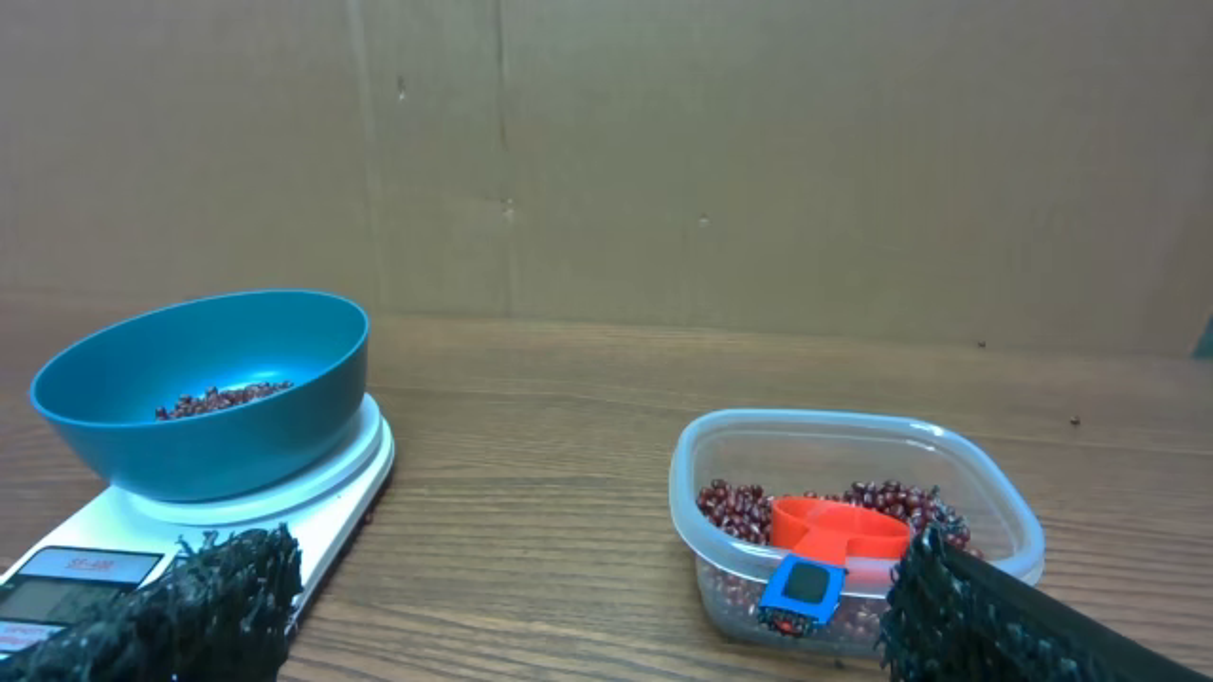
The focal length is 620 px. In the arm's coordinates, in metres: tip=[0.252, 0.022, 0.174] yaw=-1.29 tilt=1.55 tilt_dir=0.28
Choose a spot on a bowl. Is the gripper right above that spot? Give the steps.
Bowl: at (237, 340)
Spot straight below the gripper: below the picture
Error right in the picture ~ -0.253 m
Error up in the picture ~ 0.308 m
Picture right, in the arm's axes = (cos(yaw), sin(yaw)) = (cos(-1.29), sin(-1.29)) = (0.277, -0.961)
Picture up, in the arm's axes = (-sin(yaw), cos(yaw)) = (0.961, 0.277)
Move = error right * picture right + error up * picture up = -0.253 * (0.277, -0.961) + 0.308 * (0.961, 0.277) = (0.226, 0.328) m
Target = tip + move = (0.252, 0.022) + (0.226, 0.328) = (0.478, 0.350) m
Length of the move = sqrt(0.226**2 + 0.328**2) = 0.398 m
Lined up (within 0.02 m)? 0.398 >= 0.02, so no
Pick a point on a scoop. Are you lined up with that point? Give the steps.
Scoop: at (819, 537)
Spot straight below the gripper: below the picture
Error right in the picture ~ 0.090 m
Error up in the picture ~ 0.122 m
Picture right, in the arm's axes = (cos(yaw), sin(yaw)) = (cos(-1.29), sin(-1.29)) = (0.277, -0.961)
Picture up, in the arm's axes = (-sin(yaw), cos(yaw)) = (0.961, 0.277)
Move = error right * picture right + error up * picture up = 0.090 * (0.277, -0.961) + 0.122 * (0.961, 0.277) = (0.142, -0.053) m
Target = tip + move = (0.252, 0.022) + (0.142, -0.053) = (0.394, -0.031) m
Length of the move = sqrt(0.142**2 + (-0.053)**2) = 0.152 m
Lined up (within 0.02 m)? 0.152 >= 0.02, so no
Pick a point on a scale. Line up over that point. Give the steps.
Scale: at (110, 548)
Spot straight below the gripper: below the picture
Error right in the picture ~ -0.256 m
Error up in the picture ~ 0.166 m
Picture right, in the arm's axes = (cos(yaw), sin(yaw)) = (cos(-1.29), sin(-1.29)) = (0.277, -0.961)
Picture up, in the arm's axes = (-sin(yaw), cos(yaw)) = (0.961, 0.277)
Move = error right * picture right + error up * picture up = -0.256 * (0.277, -0.961) + 0.166 * (0.961, 0.277) = (0.089, 0.292) m
Target = tip + move = (0.252, 0.022) + (0.089, 0.292) = (0.341, 0.314) m
Length of the move = sqrt(0.089**2 + 0.292**2) = 0.305 m
Lined up already (within 0.02 m)? 0.305 >= 0.02, so no
